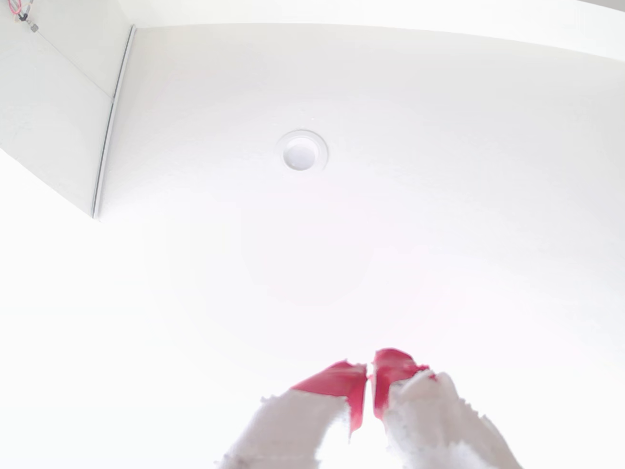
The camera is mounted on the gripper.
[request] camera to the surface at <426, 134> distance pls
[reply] 61.1 cm
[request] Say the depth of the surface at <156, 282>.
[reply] 58.7 cm
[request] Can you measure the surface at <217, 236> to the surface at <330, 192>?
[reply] 12.2 cm
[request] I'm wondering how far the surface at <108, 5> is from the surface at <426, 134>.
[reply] 38.7 cm
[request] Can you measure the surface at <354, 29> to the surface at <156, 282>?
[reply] 35.9 cm
